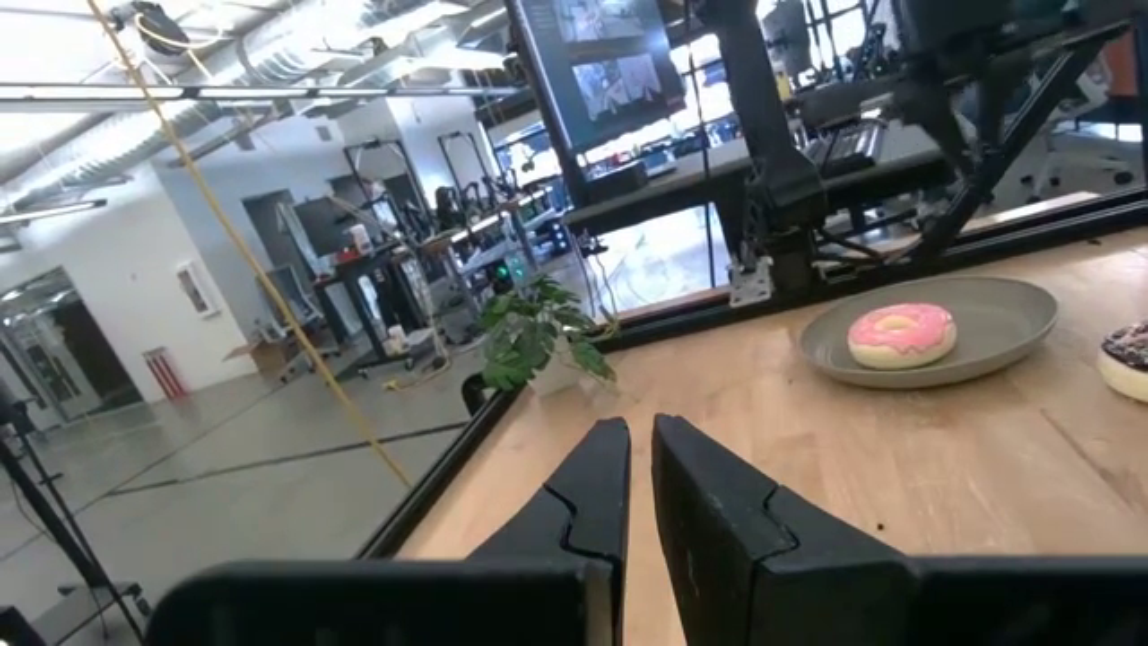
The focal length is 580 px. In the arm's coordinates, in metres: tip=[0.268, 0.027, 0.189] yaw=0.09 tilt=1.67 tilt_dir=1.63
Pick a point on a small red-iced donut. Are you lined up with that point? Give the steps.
Small red-iced donut: pixel (903, 334)
Spot straight below the gripper: below the image
Offset right in the image: about 0.206 m
Offset up in the image: about 0.335 m
Image right, in the arm's axes = (cos(yaw), sin(yaw)) = (cos(0.09), sin(0.09)) = (0.996, 0.090)
Image up, in the arm's axes = (-sin(yaw), cos(yaw)) = (-0.090, 0.996)
Move = offset right * image right + offset up * image up = 0.206 * (0.996, 0.090) + 0.335 * (-0.090, 0.996) = (0.175, 0.352) m
Target = tip + move = (0.268, 0.027) + (0.175, 0.352) = (0.443, 0.379) m
Distance to move = sqrt(0.175^2 + 0.352^2) = 0.393 m
Lined up (within 0.02 m)? 0.393 >= 0.02, so no
